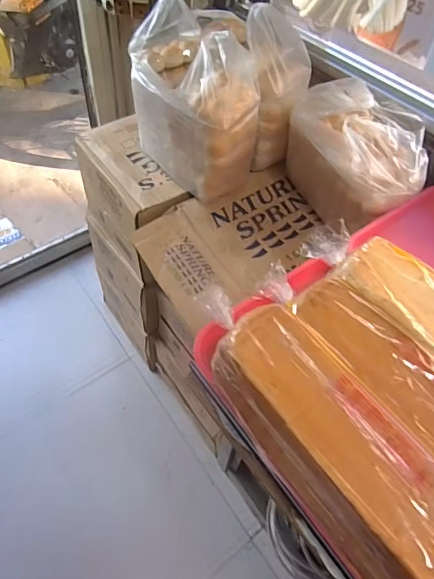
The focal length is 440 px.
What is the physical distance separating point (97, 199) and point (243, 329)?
65.0cm

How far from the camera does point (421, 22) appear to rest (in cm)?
74.0

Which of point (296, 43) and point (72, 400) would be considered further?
point (72, 400)

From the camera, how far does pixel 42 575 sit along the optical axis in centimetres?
109.4

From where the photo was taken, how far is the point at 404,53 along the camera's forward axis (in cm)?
79.2

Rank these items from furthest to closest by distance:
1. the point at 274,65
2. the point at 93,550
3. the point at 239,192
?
1. the point at 93,550
2. the point at 239,192
3. the point at 274,65

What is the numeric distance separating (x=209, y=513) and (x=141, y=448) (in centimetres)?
24.0

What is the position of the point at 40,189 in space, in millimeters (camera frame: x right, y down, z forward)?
(-756, -430, 1824)

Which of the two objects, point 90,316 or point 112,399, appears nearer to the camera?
point 112,399

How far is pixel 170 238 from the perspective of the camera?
0.839 meters

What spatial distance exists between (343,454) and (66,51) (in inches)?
85.65

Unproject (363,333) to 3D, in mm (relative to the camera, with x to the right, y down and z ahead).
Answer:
(170, 48, 536)

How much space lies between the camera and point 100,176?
37.11 inches

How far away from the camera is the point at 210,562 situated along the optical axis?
112.6 cm

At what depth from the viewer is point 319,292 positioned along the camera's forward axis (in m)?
0.570

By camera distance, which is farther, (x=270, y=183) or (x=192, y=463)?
(x=192, y=463)

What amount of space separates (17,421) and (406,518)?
1.119 meters

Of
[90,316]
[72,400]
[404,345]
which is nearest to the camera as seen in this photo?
[404,345]

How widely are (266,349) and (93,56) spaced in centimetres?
99.0

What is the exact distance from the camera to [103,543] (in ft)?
3.764

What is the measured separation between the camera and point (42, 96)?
7.368 ft

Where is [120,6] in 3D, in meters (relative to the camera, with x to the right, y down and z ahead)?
(-0.221, -0.650, 0.941)

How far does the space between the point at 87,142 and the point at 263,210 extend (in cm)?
43.1
